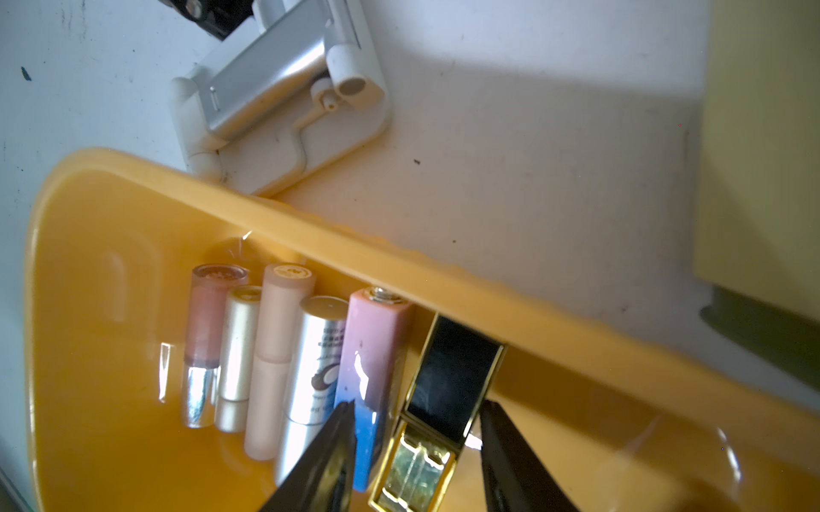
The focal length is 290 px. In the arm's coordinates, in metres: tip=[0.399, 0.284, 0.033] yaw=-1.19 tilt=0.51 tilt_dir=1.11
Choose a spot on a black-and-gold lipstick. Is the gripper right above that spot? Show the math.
Black-and-gold lipstick: pixel (447, 389)
Spot straight below the gripper: (416, 413)
Error right in the picture ≈ 0.010 m
Error up in the picture ≈ 0.010 m
Picture right, in the arm's axes = (cos(yaw), sin(yaw)) = (cos(-1.19), sin(-1.19)) = (0.372, -0.928)
Picture up, in the arm's axes = (-sin(yaw), cos(yaw)) = (0.928, 0.372)
Move = error right × picture right + error up × picture up = 0.010 × (0.372, -0.928) + 0.010 × (0.928, 0.372) = (0.013, -0.006) m
New position = tip + move = (0.399, 0.284) + (0.013, -0.006) = (0.412, 0.278) m
Length of the move = √(0.013² + (-0.006)²) = 0.014 m
Lined up (within 0.02 m)? 0.014 < 0.02, so yes
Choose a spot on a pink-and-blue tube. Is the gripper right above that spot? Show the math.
Pink-and-blue tube: pixel (376, 350)
Spot straight below the gripper: (416, 413)
Error right in the picture ≈ -0.015 m
Error up in the picture ≈ 0.018 m
Picture right, in the arm's axes = (cos(yaw), sin(yaw)) = (cos(-1.19), sin(-1.19)) = (0.372, -0.928)
Picture up, in the arm's axes = (-sin(yaw), cos(yaw)) = (0.928, 0.372)
Move = error right × picture right + error up × picture up = -0.015 × (0.372, -0.928) + 0.018 × (0.928, 0.372) = (0.011, 0.021) m
New position = tip + move = (0.399, 0.284) + (0.011, 0.021) = (0.410, 0.305) m
Length of the move = √(0.011² + 0.021²) = 0.024 m
Lined up (within 0.02 m)? 0.024 ≥ 0.02, so no
